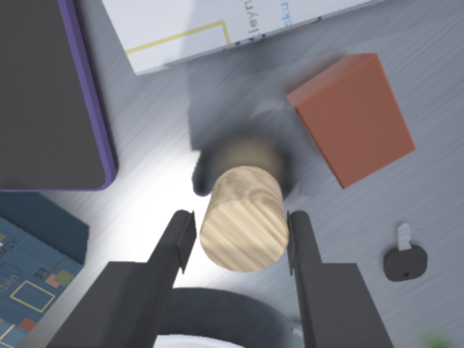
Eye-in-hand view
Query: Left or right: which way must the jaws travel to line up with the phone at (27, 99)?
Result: Left, as far as I can tell.
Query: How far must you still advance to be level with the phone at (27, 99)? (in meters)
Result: 0.009 meters or so.
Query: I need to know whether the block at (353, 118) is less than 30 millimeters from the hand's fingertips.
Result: no
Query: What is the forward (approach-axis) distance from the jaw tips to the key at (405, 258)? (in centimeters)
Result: About 1.7 centimeters, forward only.
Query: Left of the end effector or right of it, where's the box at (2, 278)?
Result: Left, as far as I can tell.
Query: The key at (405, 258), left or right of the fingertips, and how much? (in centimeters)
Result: 10.4 centimeters right to line up with the key at (405, 258).
